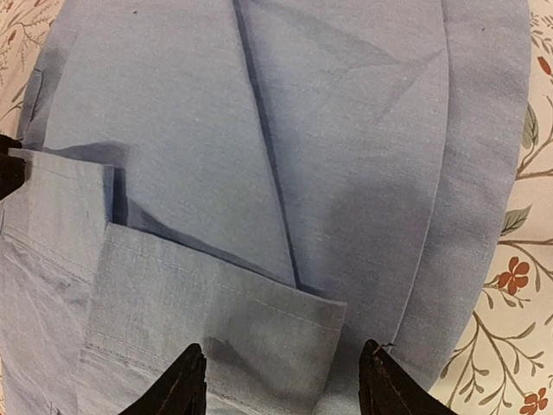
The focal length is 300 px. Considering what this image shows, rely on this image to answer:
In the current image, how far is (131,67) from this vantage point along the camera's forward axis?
121mm

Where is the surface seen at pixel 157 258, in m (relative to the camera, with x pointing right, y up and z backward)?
(-0.046, -0.020, -0.105)

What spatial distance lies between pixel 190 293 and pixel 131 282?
2.6 centimetres

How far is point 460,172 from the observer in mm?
95

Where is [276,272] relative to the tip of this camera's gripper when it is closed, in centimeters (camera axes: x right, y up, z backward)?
(-0.2, 3.0, -0.6)

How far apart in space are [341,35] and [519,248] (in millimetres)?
113

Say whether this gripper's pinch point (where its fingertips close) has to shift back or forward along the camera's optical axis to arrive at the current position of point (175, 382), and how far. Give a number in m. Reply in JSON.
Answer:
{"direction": "back", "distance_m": 0.026}

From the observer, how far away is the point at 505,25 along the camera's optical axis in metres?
0.089

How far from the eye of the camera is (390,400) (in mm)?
62

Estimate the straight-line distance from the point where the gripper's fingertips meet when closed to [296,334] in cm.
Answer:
1.0

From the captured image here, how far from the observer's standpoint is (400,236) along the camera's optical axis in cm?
9.9

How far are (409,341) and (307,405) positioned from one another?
1.78 inches

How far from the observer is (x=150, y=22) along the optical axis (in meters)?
0.119

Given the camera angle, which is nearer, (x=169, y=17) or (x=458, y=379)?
(x=458, y=379)

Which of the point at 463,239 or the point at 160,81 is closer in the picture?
the point at 463,239

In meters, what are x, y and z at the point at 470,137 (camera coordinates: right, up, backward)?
(0.074, 0.027, -0.094)

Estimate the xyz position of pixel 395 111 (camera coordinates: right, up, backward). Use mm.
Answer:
(44, 35, -101)

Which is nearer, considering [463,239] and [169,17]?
[463,239]

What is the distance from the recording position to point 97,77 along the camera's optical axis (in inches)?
4.99

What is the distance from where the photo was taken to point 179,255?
104mm

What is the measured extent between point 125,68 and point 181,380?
0.137m

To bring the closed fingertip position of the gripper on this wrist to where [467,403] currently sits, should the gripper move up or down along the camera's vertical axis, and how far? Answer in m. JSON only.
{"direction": "down", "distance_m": 0.035}

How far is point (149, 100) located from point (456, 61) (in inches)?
5.25

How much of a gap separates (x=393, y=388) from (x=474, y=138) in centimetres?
9.2

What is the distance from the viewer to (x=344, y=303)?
0.092 m
